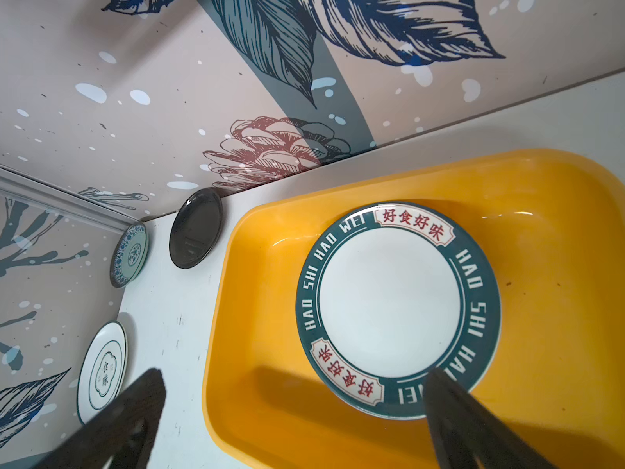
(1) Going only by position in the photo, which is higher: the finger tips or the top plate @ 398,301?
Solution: The top plate @ 398,301
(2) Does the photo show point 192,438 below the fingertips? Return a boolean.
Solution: True
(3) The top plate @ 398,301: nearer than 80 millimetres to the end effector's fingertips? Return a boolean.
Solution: False
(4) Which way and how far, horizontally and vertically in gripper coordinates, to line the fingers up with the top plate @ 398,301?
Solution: 102 millimetres right, then 82 millimetres down
